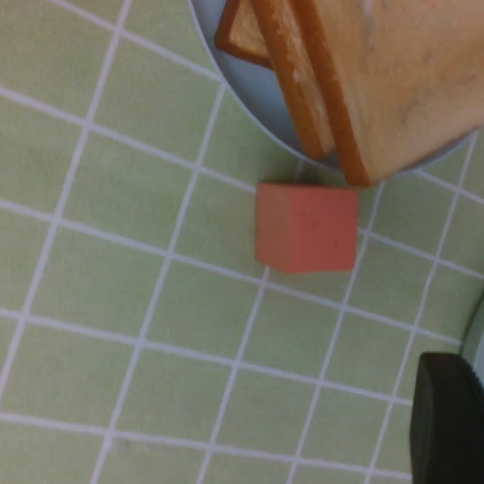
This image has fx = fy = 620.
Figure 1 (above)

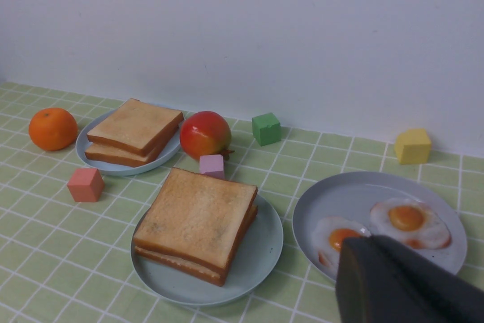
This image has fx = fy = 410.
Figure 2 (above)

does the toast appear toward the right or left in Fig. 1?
Right.
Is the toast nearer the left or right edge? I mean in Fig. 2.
Left.
